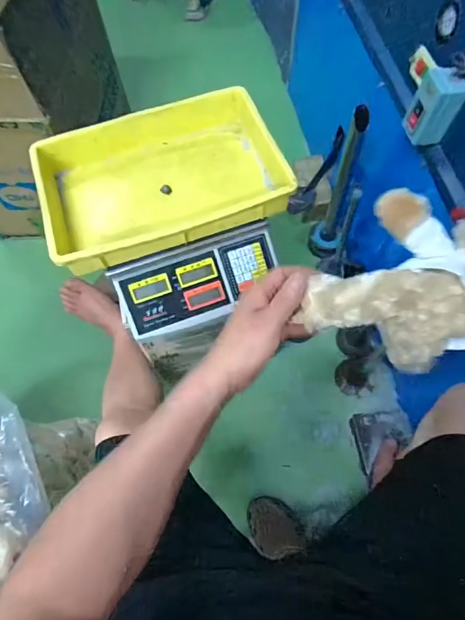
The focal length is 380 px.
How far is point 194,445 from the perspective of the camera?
0.349 metres

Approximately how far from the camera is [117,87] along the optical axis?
1.213m

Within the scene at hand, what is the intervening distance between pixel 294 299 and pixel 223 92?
0.453 m

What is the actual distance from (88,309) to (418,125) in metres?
0.799

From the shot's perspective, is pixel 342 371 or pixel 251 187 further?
pixel 342 371

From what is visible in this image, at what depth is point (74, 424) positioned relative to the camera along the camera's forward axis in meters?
0.919

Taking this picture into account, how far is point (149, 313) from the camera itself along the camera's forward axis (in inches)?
24.05

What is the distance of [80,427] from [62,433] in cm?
5.0

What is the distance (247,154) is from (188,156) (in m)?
0.100

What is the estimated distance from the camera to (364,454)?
896 millimetres

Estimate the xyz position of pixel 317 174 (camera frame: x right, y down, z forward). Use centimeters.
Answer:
(25.3, -39.9, 112.2)

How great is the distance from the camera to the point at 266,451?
3.047 feet

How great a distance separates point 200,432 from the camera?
0.351 meters

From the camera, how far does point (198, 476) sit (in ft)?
2.843

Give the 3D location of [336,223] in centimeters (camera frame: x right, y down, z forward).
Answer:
(28.2, -23.6, 102.7)

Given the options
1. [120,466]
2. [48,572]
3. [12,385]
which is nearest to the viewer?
[48,572]

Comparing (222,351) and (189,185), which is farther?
(189,185)

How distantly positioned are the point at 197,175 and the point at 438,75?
40.8 centimetres

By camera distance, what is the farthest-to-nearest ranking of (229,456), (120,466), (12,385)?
(12,385)
(229,456)
(120,466)

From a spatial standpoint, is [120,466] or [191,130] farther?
[191,130]

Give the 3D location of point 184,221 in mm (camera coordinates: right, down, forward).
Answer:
(-71, -132, 575)

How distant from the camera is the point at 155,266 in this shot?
597 mm

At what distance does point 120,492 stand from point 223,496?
624 mm
